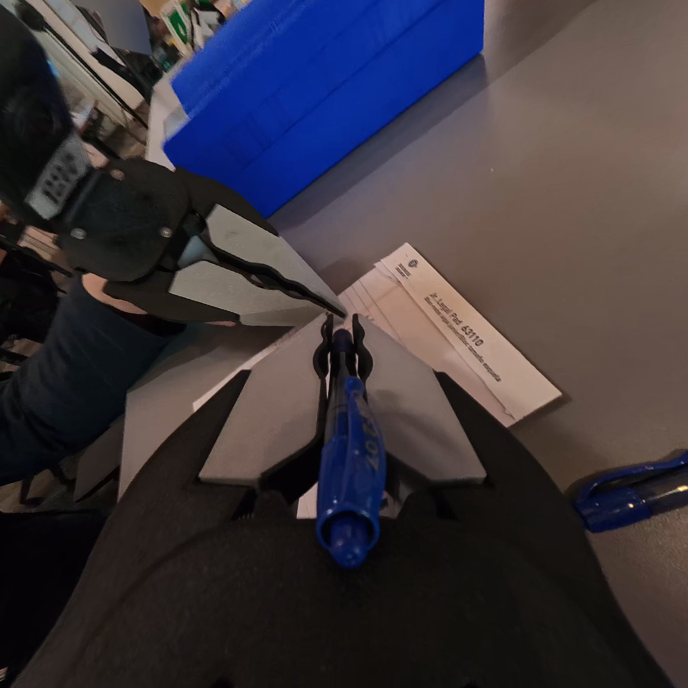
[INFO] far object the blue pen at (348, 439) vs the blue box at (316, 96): The blue box
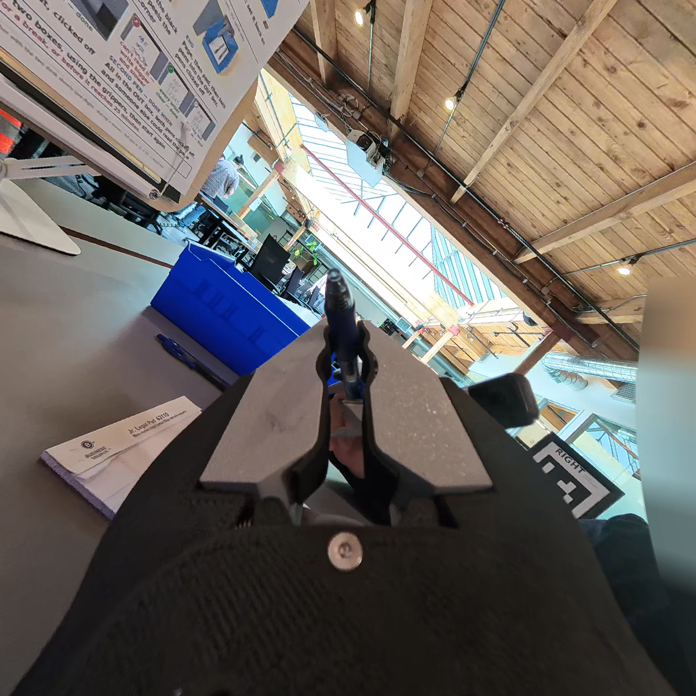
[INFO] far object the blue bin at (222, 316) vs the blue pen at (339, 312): The blue bin
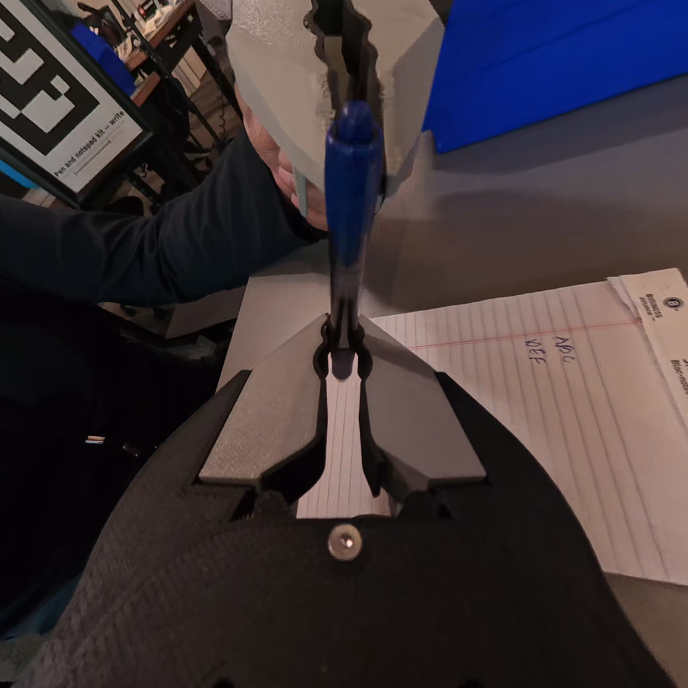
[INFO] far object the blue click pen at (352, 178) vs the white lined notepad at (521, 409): The white lined notepad
